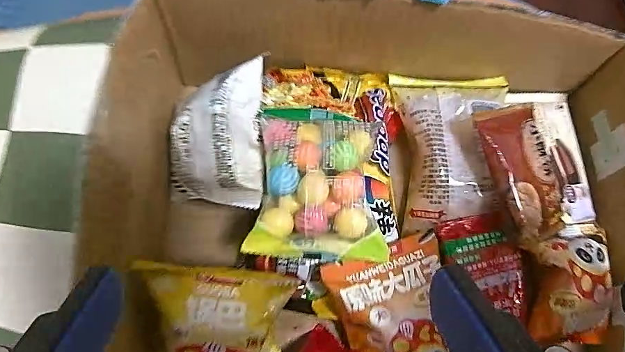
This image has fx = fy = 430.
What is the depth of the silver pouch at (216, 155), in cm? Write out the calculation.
Physical size ≈ 7.4 cm
Edge pixels: (216, 204), (217, 74)
Size in pixels = √((217 - 216)² + (204 - 74)²) = 130 px
Depth = focal length × physical size / size in pixels = 430 × 7.4 / 130 = 24.5 cm
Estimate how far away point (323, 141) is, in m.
0.228
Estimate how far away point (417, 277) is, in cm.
22.7
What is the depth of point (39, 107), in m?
0.279
